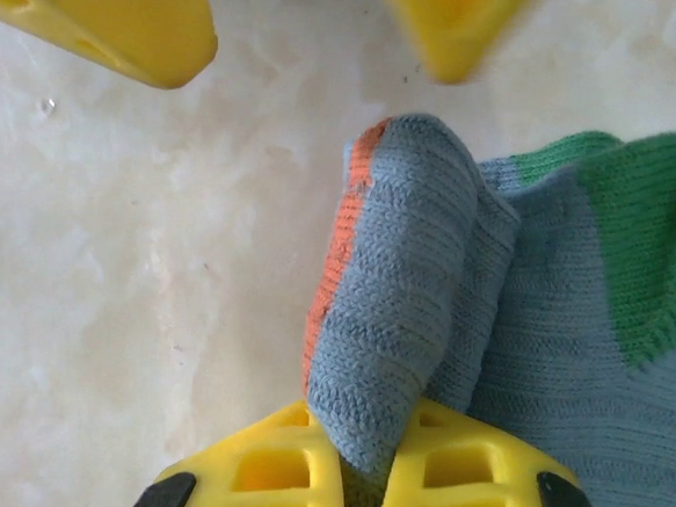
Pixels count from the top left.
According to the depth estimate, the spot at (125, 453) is 4.4 inches from the camera.
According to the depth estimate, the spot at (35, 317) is 4.7 inches from the camera.
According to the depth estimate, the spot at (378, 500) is 2.5 inches from the camera.
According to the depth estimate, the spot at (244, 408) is 4.4 inches from the camera.
